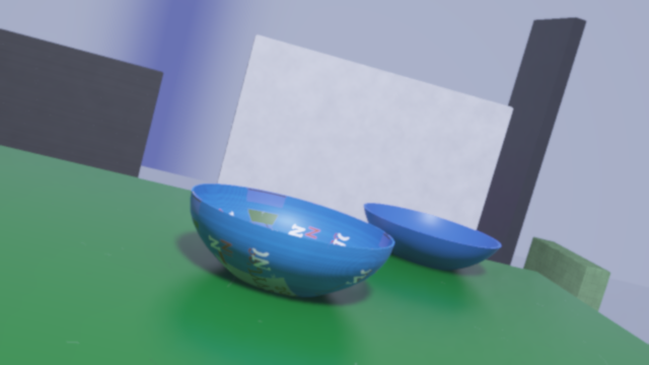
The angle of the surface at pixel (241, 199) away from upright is 13°.
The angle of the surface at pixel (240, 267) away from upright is 50°.
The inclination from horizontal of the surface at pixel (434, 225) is 58°.
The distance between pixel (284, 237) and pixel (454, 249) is 340 millimetres.
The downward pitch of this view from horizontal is 7°.
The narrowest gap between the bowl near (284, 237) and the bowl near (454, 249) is 141 millimetres.
